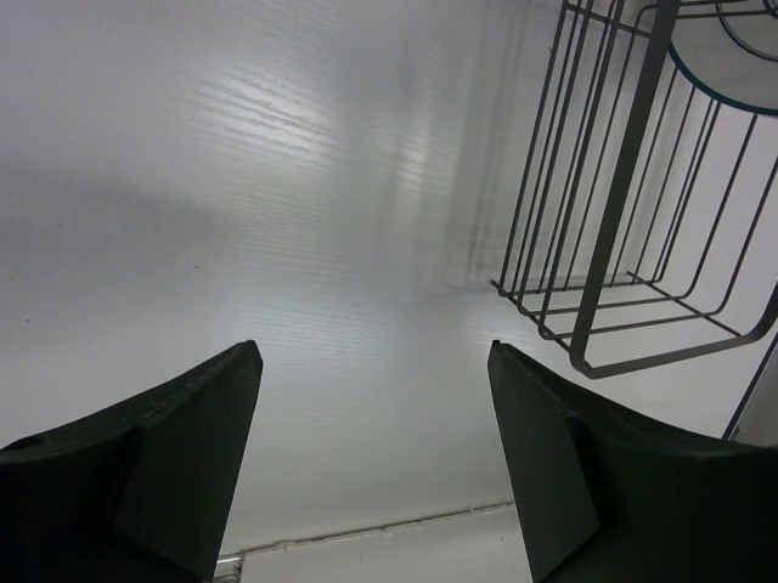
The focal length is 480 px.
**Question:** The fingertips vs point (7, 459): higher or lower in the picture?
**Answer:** Higher.

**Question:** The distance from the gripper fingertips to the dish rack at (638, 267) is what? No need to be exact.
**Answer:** About 40 cm.

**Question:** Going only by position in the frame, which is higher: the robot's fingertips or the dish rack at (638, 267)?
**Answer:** The dish rack at (638, 267).

